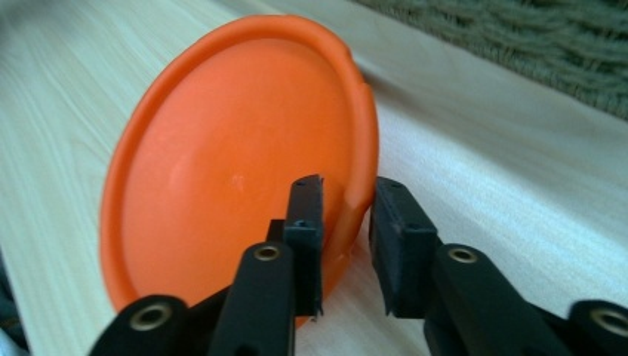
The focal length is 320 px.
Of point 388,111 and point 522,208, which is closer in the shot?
point 522,208

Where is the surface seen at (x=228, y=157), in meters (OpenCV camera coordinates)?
(-0.039, -0.009, 0.149)

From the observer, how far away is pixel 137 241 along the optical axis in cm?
14.7

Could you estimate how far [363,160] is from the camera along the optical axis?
9.3 cm

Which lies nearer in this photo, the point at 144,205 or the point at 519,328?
the point at 519,328

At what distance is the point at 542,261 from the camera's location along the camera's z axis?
4.34 inches

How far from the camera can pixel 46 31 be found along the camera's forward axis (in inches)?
11.38

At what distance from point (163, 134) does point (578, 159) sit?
0.19 m

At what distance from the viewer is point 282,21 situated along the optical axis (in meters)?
0.14

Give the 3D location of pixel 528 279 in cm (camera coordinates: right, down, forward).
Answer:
(7.4, 3.5, 11.0)

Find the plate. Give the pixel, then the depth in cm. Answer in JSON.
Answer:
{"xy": [239, 165], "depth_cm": 14.4}

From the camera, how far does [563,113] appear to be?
0.417 feet

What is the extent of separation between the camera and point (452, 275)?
0.06 metres

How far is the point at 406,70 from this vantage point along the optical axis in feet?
0.52

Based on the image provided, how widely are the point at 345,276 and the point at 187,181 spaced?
0.09 m

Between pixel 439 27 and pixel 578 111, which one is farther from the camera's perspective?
pixel 439 27

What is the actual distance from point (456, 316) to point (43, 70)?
13.45 inches
